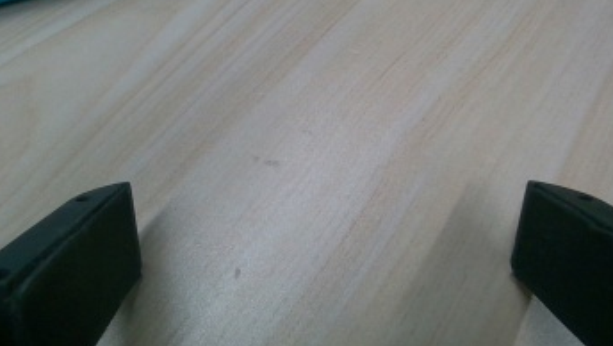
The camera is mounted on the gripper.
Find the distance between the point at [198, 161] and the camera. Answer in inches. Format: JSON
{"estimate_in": 4.3}

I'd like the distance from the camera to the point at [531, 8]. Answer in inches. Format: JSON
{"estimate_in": 5.6}

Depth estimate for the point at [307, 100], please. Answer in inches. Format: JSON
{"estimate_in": 4.7}

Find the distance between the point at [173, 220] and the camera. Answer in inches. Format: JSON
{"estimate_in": 3.9}

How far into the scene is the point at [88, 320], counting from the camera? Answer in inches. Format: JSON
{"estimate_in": 2.6}

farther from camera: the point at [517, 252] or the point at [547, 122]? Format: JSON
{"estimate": "point at [547, 122]"}

